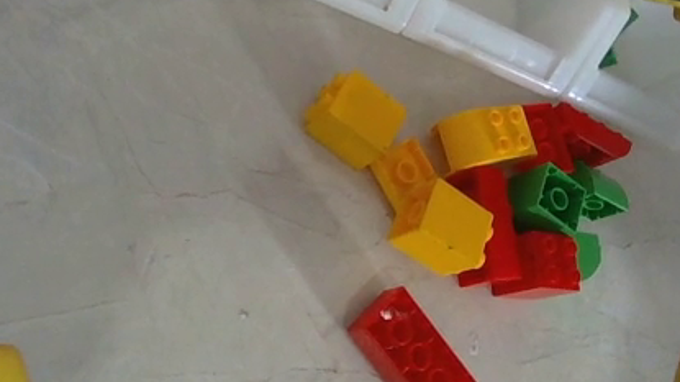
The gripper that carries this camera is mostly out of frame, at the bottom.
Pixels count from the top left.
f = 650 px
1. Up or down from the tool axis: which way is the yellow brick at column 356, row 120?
down
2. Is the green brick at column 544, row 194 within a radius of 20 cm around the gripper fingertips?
no
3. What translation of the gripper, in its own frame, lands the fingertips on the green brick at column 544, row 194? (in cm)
right by 11.7, down by 12.3, forward by 25.4
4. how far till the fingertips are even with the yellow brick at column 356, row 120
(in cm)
23.6
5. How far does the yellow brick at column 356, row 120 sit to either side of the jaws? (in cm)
right by 0.6
